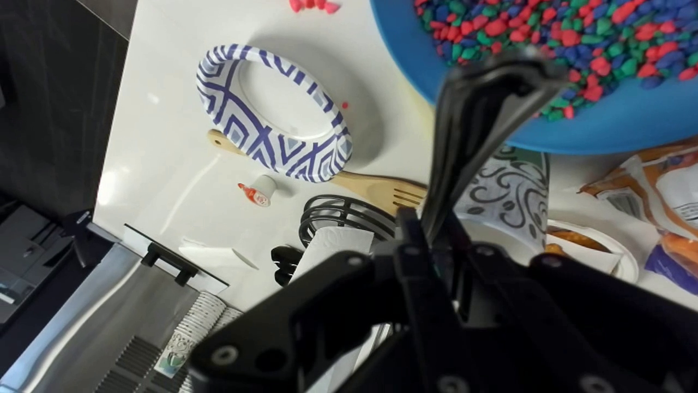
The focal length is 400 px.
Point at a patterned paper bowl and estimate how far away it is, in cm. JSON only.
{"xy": [308, 159], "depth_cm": 40.2}
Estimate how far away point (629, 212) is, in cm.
28.5
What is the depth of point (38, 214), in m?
5.11
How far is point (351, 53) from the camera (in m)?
0.31
